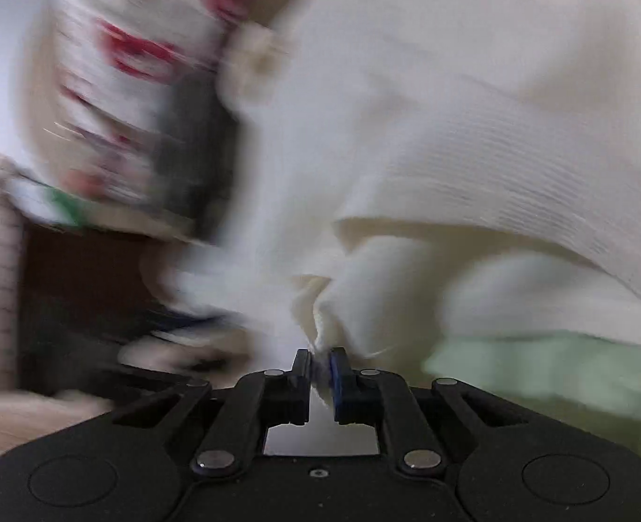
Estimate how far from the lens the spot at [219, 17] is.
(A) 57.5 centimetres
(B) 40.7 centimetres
A
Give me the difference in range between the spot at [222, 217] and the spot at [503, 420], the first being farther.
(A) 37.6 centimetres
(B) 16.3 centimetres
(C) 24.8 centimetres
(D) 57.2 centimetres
D
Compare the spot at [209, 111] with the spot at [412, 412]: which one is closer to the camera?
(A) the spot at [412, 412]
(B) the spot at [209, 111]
A
